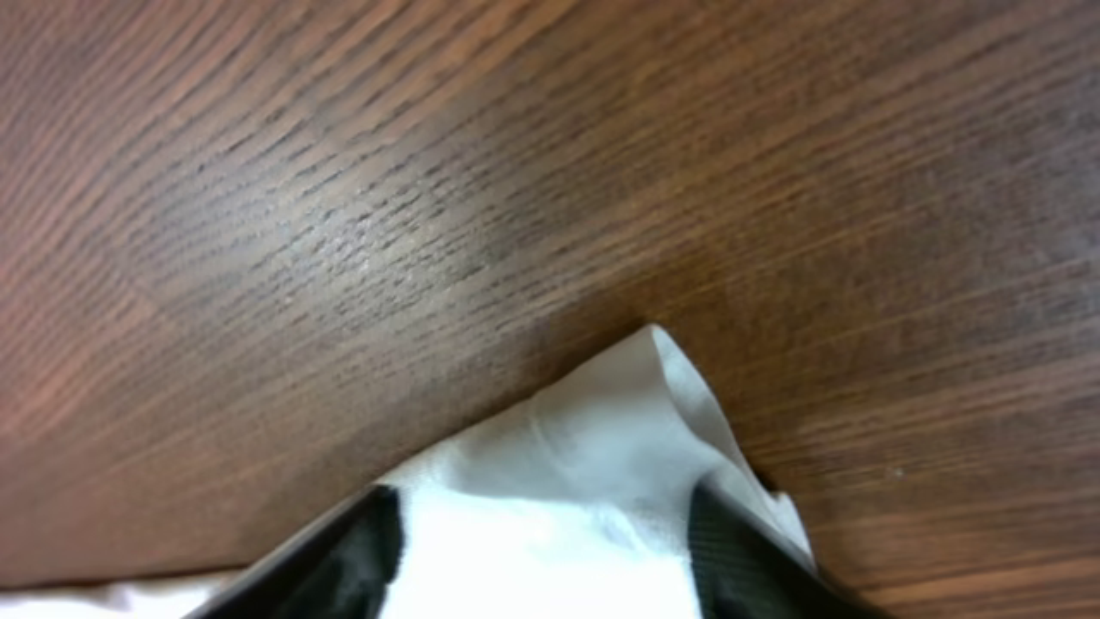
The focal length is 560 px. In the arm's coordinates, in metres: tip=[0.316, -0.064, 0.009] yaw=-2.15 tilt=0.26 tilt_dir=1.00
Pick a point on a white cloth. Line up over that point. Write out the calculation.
White cloth: at (547, 496)
Going straight down, the gripper lands at: (558, 472)
Error right in the picture ~ -0.003 m
Error up in the picture ~ -0.008 m
Picture right, in the arm's axes = (cos(yaw), sin(yaw)) = (cos(-2.15), sin(-2.15)) = (-0.547, -0.837)
Picture up, in the arm's axes = (-sin(yaw), cos(yaw)) = (0.837, -0.547)
Move = error right * picture right + error up * picture up = -0.003 * (-0.547, -0.837) + (-0.008) * (0.837, -0.547) = (-0.005, 0.007) m
New position = tip + move = (0.316, -0.064) + (-0.005, 0.007) = (0.311, -0.057) m
Distance to move = sqrt((-0.005)**2 + 0.007**2) = 0.009 m
Already lined up (within 0.02 m)? 0.009 < 0.02, so yes
